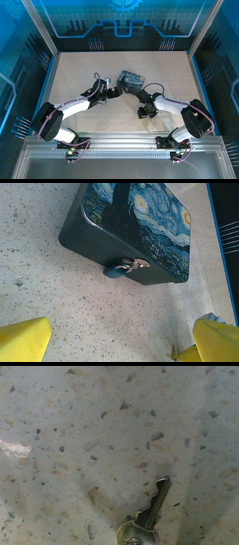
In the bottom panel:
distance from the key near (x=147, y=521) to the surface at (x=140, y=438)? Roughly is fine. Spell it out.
three centimetres
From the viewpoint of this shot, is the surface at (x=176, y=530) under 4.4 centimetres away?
nope
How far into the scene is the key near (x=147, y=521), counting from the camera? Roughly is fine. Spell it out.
nine centimetres
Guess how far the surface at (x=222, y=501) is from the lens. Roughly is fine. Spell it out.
eight centimetres
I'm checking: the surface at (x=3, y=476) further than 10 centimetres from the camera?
nope
